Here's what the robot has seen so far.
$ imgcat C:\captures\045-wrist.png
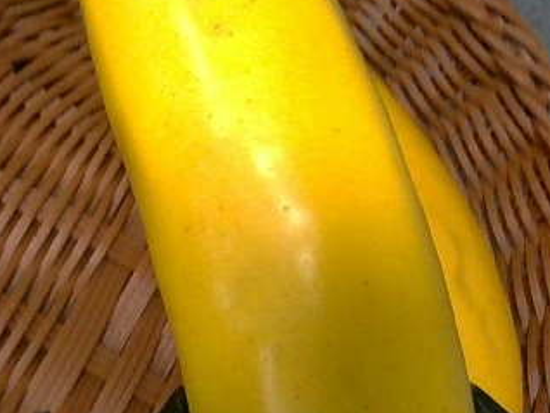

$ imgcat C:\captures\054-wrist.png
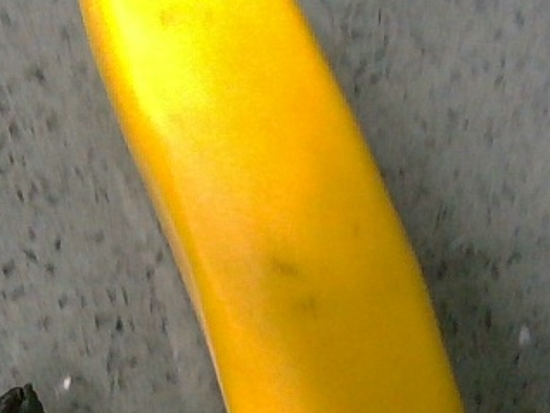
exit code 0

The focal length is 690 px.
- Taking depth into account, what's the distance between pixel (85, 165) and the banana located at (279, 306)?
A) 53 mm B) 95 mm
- A)
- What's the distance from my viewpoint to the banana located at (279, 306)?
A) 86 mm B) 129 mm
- A)
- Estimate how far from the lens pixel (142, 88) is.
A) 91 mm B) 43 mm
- A)
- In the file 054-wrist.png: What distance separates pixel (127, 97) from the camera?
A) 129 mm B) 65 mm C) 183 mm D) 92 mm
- D)
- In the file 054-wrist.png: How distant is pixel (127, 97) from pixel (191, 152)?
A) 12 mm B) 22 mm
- A)
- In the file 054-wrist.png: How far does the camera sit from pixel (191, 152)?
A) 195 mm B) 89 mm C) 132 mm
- B)
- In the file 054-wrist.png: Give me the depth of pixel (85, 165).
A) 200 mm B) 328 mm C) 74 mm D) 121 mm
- D)
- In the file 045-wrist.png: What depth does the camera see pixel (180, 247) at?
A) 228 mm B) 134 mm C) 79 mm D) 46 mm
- C)
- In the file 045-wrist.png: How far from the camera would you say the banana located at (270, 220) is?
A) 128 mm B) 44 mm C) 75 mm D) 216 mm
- C)
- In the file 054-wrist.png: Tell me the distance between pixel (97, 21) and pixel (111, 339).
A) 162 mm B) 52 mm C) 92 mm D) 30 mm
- B)
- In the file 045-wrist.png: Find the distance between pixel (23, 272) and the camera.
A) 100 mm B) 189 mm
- B)
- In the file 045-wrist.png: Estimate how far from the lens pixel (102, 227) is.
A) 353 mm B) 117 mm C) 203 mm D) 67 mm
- C)
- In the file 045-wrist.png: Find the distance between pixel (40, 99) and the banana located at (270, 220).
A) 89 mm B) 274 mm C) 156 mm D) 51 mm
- C)
